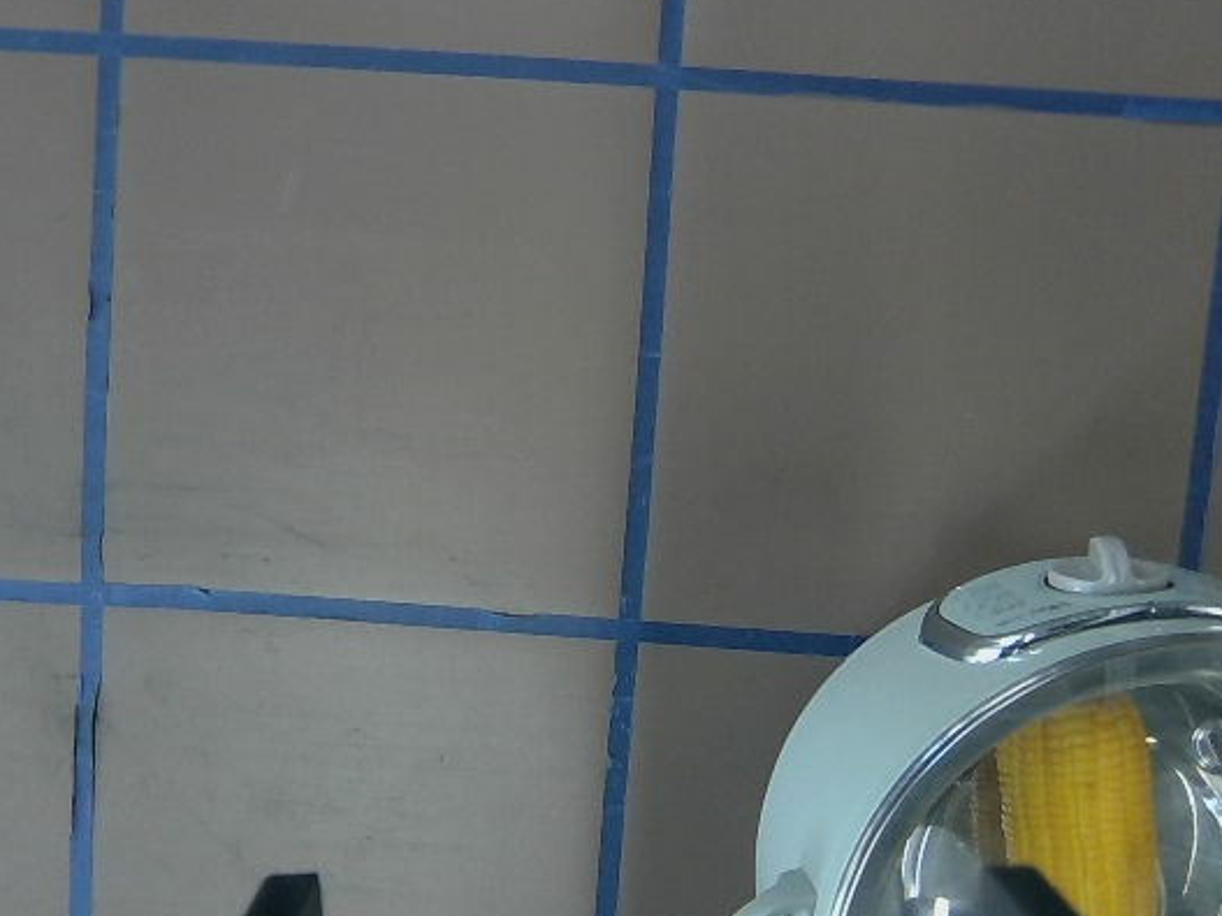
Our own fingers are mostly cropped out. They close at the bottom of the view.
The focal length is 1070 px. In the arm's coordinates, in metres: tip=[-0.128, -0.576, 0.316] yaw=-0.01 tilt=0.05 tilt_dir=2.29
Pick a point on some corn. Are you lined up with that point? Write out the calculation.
Corn: at (1074, 771)
Spot straight below the gripper: (612, 593)
Offset right in the picture ≈ 0.162 m
Offset up in the picture ≈ -0.050 m
Picture right, in the arm's axes = (cos(yaw), sin(yaw)) = (cos(-0.01), sin(-0.01)) = (1.000, -0.010)
Picture up, in the arm's axes = (-sin(yaw), cos(yaw)) = (0.010, 1.000)
Move = offset right × picture right + offset up × picture up = 0.162 × (1.000, -0.010) + (-0.050) × (0.010, 1.000) = (0.162, -0.052) m
Target = tip + move = (-0.128, -0.576) + (0.162, -0.052) = (0.034, -0.628) m
Length of the move = √(0.162² + (-0.052)²) = 0.170 m
Lined up (within 0.02 m)? 0.170 ≥ 0.02, so no
